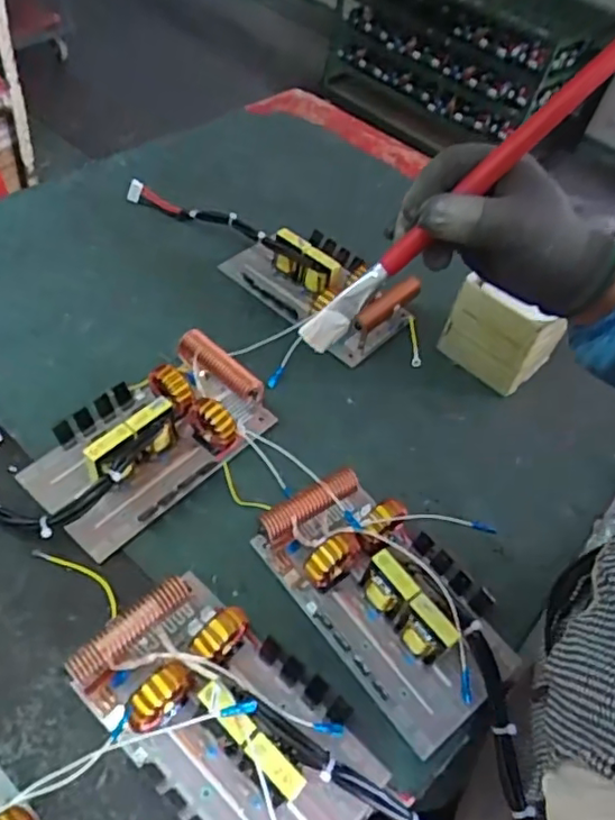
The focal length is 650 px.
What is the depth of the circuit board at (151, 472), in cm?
62.3
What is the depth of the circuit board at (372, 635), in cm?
55.7
